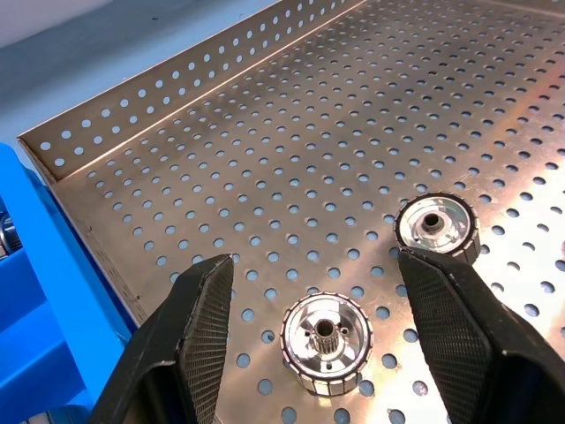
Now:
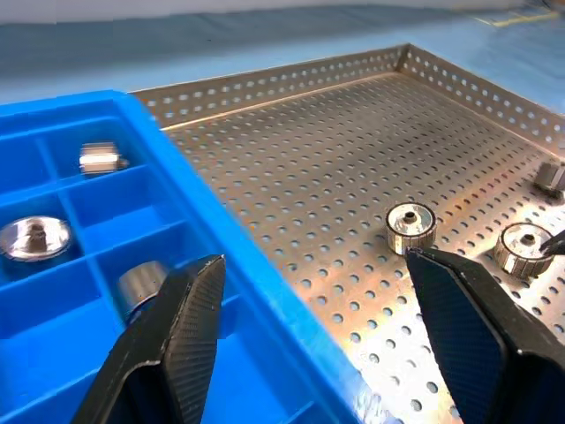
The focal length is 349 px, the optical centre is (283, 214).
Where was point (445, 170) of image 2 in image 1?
[483, 112]
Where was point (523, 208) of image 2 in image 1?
out of view
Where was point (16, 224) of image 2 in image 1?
out of view
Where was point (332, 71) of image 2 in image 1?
[305, 11]
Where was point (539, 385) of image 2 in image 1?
on the gripper
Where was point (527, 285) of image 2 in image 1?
out of view
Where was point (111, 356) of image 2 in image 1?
on the gripper
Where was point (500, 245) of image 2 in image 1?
out of view
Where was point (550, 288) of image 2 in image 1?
out of view
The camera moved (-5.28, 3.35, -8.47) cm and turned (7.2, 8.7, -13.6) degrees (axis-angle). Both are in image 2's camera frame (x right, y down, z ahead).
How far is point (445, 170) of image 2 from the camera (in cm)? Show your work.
Match in image 1: (483, 112)
Lens distortion: small
Corrected for the turn = (483, 112) rotated by (-7.2, -8.7, 13.6) degrees = (426, 202)
Parallax in y = 202 - 170 = 32 px
Pixels from centre = 202 - 214 = -12 px
Depth = (focal length * move down - pixels from centre * move ahead) / parallax = (349 * 3.35 - (-12) * (-8.47)) / 32 = (1169.15 - 101.64) / 32 = 1067.51 / 32 = 33.4 cm
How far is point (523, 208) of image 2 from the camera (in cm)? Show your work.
Match in image 1: out of view, so can't triangulate
Estimated depth ~ 31.6 cm
